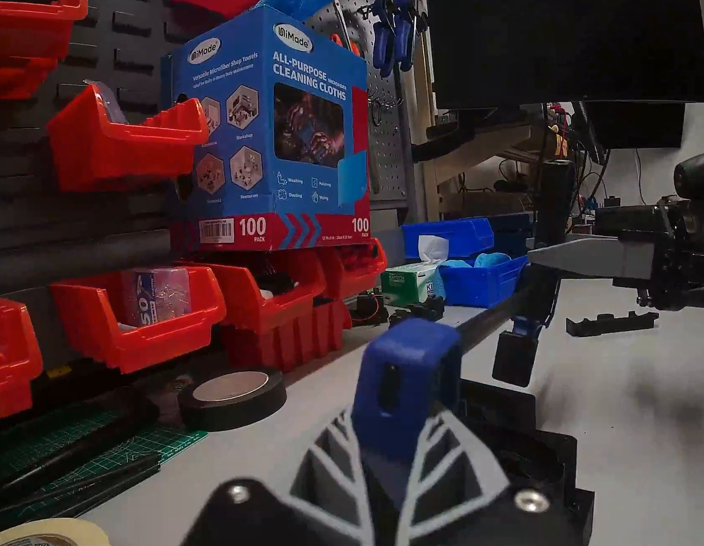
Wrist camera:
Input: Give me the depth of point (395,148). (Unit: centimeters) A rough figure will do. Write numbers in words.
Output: Ninety-seven centimetres.
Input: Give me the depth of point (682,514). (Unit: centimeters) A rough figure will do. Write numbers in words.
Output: Eighteen centimetres.
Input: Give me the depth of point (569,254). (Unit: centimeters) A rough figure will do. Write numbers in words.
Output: Twenty-eight centimetres.
